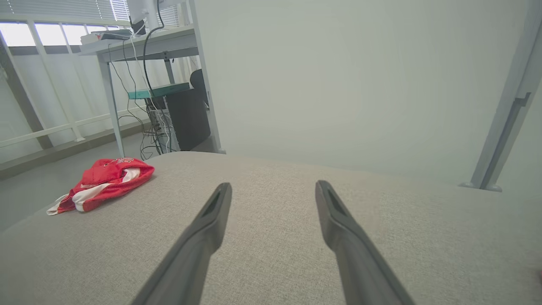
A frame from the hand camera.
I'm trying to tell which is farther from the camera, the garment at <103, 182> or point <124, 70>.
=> Point <124, 70>
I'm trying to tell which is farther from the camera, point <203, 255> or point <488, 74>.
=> Point <488, 74>
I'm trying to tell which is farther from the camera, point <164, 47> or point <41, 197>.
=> Point <41, 197>
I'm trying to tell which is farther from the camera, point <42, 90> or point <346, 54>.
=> Point <42, 90>
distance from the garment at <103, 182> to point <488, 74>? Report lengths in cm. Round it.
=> 92cm
